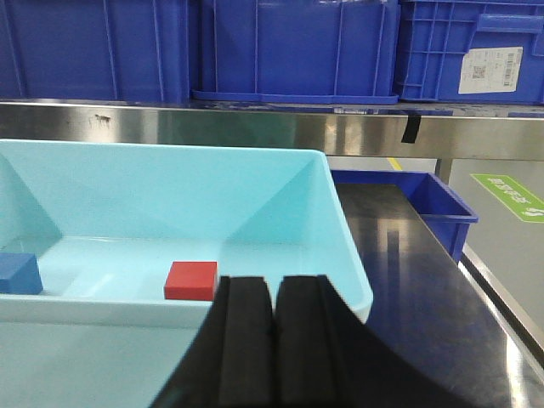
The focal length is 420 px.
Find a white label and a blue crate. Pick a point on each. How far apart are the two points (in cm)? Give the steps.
White label: at (490, 70), depth ≈ 67.6 cm
Blue crate: at (433, 51), depth ≈ 68.7 cm
Offset in the image plane ≈ 9.3 cm
Depth offset = 68.7 - 67.6 = 1.1 cm
Distance = √(offset in the image plane² + depth offset²) = √(9.3² + 1.1²) = 9.4 cm
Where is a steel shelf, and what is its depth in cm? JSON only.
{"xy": [255, 127], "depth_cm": 55.3}
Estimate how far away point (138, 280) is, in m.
0.357
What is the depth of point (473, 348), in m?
0.310
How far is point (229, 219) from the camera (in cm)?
41.5
